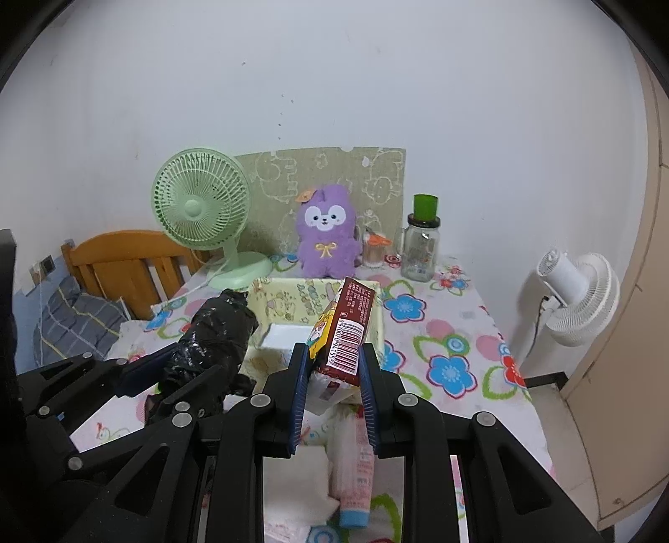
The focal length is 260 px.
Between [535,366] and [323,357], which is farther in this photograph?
[535,366]

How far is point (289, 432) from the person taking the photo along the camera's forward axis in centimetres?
6.9

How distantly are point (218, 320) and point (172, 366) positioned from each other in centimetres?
4.6

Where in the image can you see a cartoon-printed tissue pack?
(349, 326)

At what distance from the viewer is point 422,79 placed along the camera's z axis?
17.08 inches

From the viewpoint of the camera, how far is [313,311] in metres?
0.41

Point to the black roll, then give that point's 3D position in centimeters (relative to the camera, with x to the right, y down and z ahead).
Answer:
[217, 333], at (-7.6, 3.1, 15.5)

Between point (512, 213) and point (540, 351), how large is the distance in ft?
2.36

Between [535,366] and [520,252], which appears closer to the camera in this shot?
[520,252]

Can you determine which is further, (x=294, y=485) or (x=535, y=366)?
(x=535, y=366)

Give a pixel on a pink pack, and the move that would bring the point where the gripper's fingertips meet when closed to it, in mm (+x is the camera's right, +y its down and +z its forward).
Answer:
(355, 480), offset (21, 159, 74)

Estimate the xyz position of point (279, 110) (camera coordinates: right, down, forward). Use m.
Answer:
(-0.128, -0.426, 0.511)

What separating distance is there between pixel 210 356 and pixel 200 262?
0.66 m

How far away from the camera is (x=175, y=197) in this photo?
0.41 metres

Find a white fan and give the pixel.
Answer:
(577, 296)

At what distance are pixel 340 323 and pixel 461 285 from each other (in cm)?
50.5

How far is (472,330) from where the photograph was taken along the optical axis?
0.42 metres

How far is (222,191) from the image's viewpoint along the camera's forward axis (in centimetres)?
42.0

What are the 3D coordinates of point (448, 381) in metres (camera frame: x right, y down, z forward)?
(0.169, 0.138, 0.330)

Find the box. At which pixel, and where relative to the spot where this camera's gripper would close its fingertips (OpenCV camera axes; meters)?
[284,292], offset (-0.077, -0.026, 0.275)

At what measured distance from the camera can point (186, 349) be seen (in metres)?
0.14

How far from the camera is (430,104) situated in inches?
18.41
